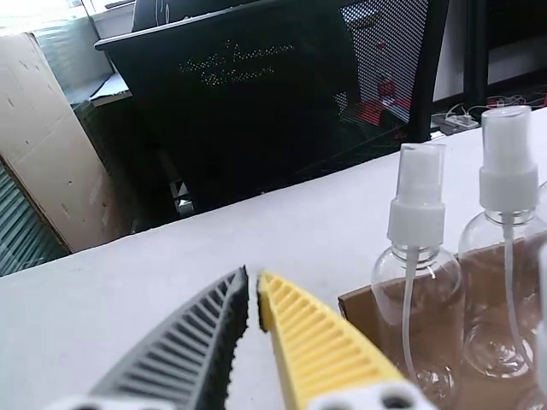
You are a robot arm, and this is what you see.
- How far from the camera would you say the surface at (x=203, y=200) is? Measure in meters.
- 0.714 meters from the camera.
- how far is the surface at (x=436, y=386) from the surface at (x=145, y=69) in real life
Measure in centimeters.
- Looks like 50.4 centimeters.
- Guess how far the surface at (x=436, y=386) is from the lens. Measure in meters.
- 0.222 meters or so.
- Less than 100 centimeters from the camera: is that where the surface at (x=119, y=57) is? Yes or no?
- yes
